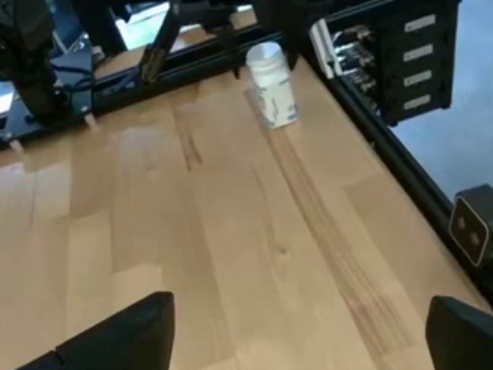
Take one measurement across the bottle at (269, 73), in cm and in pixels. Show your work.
Actual span ≈ 9.2 cm
Edges: (261, 43), (285, 124)
Span in pixels = √((285 − 261)² + (124 − 43)²) = 84 px
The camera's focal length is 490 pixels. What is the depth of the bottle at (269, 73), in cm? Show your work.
Depth = focal length × actual span ÷ span in pixels = 490 × 9.2 ÷ 84 = 53.7 cm
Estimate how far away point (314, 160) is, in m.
0.514
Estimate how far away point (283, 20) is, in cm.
48.5
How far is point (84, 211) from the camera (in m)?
0.543
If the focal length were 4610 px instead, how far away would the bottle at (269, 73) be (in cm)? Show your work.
Depth = focal length × actual span ÷ span in pixels = 4610 × 9.2 ÷ 84 = 504.9 cm
